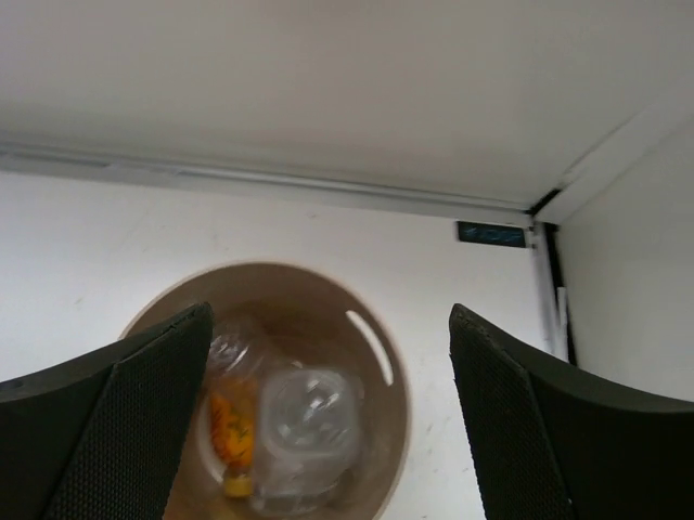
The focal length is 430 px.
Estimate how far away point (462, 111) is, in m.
0.487
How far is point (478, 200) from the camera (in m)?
0.649
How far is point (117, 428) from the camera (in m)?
0.089
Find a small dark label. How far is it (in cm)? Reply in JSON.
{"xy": [471, 232], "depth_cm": 62.0}
